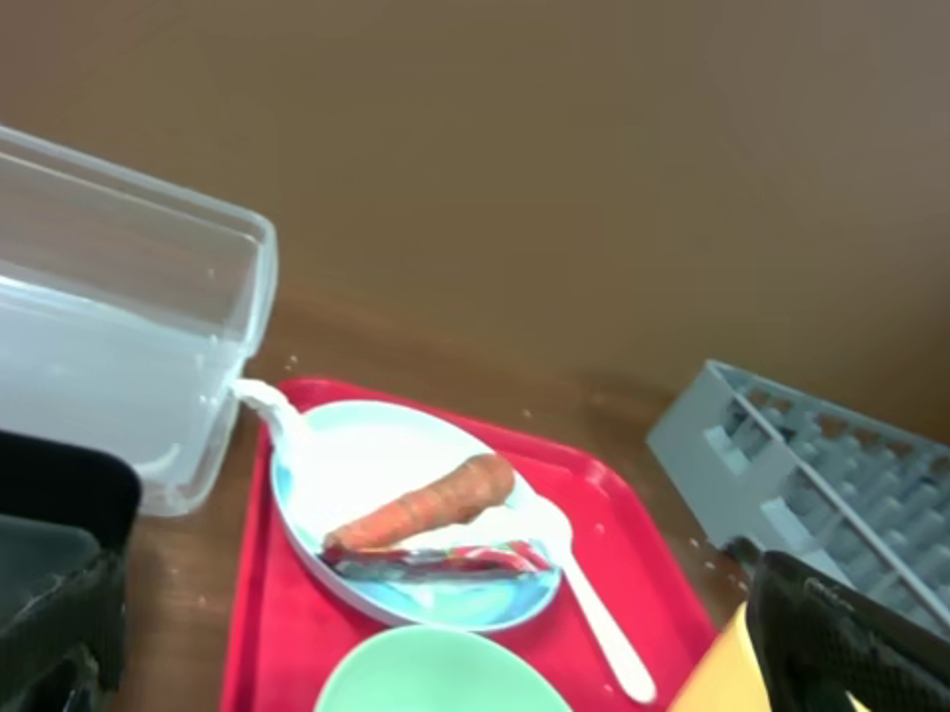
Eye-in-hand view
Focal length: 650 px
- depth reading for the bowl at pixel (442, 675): 275 millimetres
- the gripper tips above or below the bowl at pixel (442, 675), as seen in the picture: Above
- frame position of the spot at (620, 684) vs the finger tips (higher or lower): Lower
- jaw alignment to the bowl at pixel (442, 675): Right 0 millimetres, down 172 millimetres
